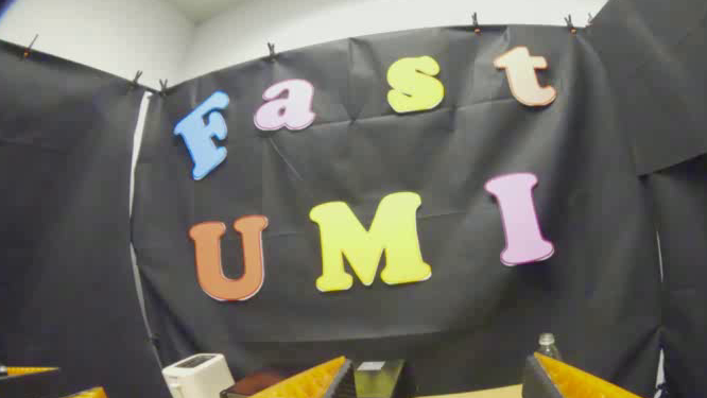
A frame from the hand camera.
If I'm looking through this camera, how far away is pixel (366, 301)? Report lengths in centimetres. 97.2 cm.
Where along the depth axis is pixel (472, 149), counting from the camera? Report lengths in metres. Close to 0.993 m.
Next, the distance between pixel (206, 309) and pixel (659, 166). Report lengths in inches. ~62.2 in
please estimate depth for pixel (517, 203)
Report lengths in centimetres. It's about 90.5 cm away.
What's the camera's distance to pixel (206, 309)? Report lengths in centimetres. Looks like 107.6 cm.
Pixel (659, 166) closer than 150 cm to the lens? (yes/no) Yes
